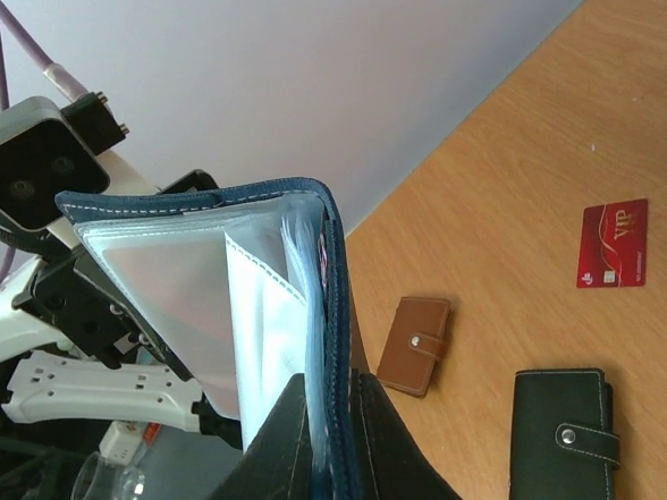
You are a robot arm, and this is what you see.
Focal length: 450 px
In the real scene, the point at (355, 294) and the point at (422, 197) are separated by 16.3 cm, point to point.
The extra depth of the point at (422, 197) over the point at (85, 265) is 42.8 cm.
Looking through the camera, the point at (355, 294) is about 62.8 cm away.
The distance of the point at (132, 425) from the point at (441, 361) is about 72.7 cm.
